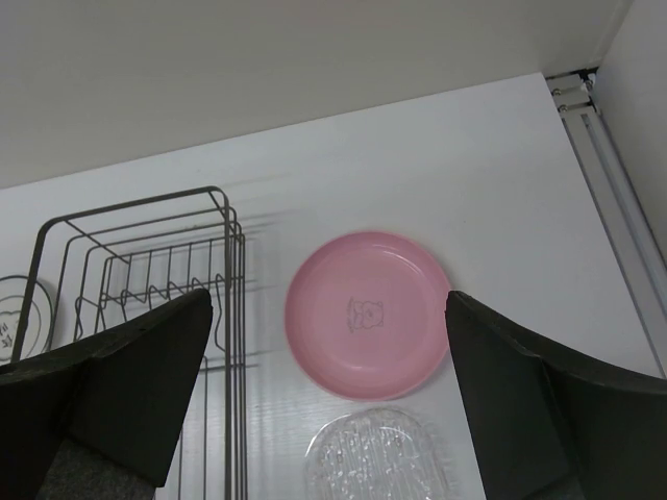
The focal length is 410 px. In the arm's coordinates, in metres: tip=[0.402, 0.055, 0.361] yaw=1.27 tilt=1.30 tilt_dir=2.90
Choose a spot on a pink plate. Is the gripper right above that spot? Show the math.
Pink plate: at (367, 315)
Going straight down, the gripper lands at: (404, 385)
Error right in the picture ~ -0.039 m
Error up in the picture ~ 0.081 m
Picture right, in the arm's axes = (cos(yaw), sin(yaw)) = (cos(1.27), sin(1.27)) = (0.296, 0.955)
Picture up, in the arm's axes = (-sin(yaw), cos(yaw)) = (-0.955, 0.296)
Move = error right * picture right + error up * picture up = -0.039 * (0.296, 0.955) + 0.081 * (-0.955, 0.296) = (-0.089, -0.013) m
Target = tip + move = (0.402, 0.055) + (-0.089, -0.013) = (0.313, 0.042) m
Length of the move = sqrt((-0.089)**2 + (-0.013)**2) = 0.090 m
Lined up (within 0.02 m)? 0.090 >= 0.02, so no
